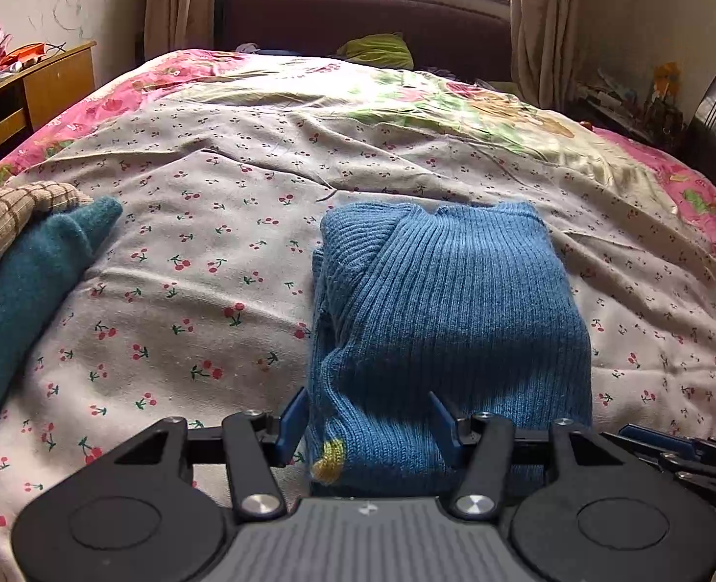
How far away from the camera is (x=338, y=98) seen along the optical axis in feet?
1.905

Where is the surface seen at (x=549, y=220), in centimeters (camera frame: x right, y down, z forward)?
(22.3, -8.5, 38.0)

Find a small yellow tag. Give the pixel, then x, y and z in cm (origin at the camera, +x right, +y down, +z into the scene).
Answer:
[330,464], at (-1.1, 7.0, 13.6)

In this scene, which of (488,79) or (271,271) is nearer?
(271,271)

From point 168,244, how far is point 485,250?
0.770 ft

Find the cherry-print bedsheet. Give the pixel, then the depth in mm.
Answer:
[208,285], 234 mm

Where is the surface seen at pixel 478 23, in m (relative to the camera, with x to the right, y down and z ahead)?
(0.642, -1.473, 1.517)

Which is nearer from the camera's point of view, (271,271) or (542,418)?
(542,418)

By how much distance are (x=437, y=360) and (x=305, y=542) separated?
0.136 metres

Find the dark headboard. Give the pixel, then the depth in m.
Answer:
(365, 35), 1.638 m

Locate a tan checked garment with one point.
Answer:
(12,221)

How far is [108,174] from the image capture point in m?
0.337

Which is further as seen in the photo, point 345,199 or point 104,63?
point 104,63

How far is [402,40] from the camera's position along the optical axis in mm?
1590

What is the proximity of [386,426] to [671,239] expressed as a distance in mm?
514

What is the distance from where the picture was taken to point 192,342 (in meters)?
0.208

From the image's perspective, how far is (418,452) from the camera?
14.8 cm

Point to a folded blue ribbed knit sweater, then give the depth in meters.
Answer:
(453, 309), 0.194 meters

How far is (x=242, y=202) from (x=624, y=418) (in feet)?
1.180

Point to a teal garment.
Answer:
(27, 304)

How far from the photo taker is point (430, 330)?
0.184 m

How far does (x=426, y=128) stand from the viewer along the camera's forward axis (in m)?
0.501

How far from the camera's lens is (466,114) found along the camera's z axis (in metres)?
0.650
